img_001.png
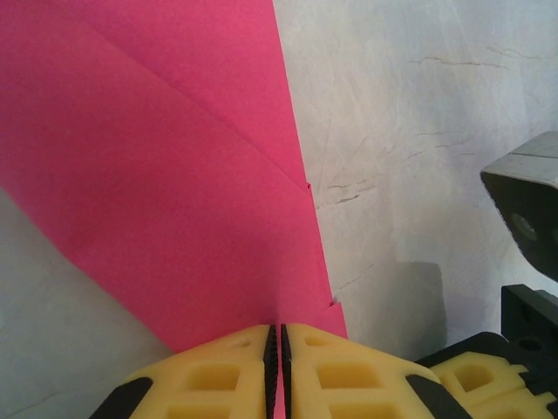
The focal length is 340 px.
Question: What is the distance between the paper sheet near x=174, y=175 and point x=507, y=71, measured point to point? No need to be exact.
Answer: It comes to 0.16 m.

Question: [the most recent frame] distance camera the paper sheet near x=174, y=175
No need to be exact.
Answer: It's about 0.08 m away.

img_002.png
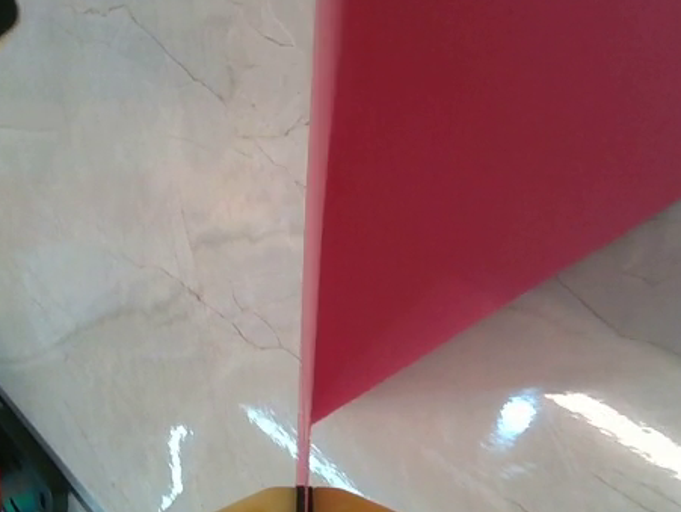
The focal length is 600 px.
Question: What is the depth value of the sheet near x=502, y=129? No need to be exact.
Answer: It's roughly 0.12 m from the lens.

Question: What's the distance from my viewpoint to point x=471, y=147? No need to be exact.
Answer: The depth is 0.13 m.

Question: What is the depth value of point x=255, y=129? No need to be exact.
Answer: Looks like 0.17 m.

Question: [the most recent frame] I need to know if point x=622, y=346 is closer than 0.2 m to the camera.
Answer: Yes.

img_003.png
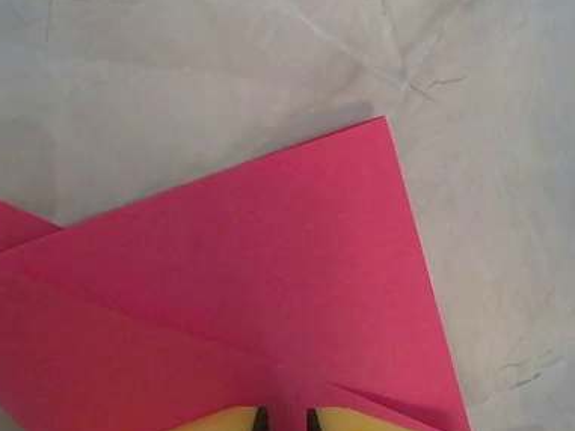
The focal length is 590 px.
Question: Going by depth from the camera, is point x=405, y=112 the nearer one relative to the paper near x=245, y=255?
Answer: No.

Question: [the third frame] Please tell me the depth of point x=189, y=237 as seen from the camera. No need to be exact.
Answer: 0.08 m, roughly.

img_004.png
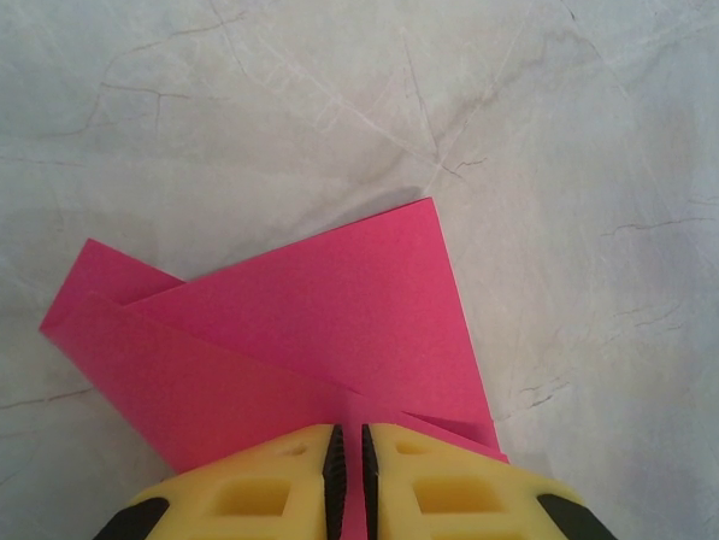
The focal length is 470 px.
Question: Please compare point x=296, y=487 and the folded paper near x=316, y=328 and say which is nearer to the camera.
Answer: It's point x=296, y=487.

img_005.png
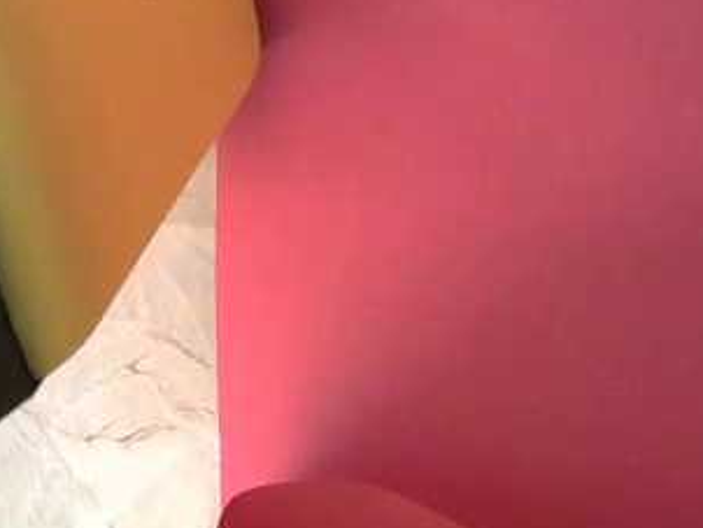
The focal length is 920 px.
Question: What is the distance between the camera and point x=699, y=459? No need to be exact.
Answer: Depth: 0.07 m.

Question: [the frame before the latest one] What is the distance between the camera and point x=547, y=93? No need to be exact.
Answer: The depth is 0.13 m.

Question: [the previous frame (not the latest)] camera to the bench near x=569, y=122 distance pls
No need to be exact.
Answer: The bench near x=569, y=122 sits about 0.14 m away.

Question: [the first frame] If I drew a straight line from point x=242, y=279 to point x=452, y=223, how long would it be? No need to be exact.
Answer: Just about 0.10 m.

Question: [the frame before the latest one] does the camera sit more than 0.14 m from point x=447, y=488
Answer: No.

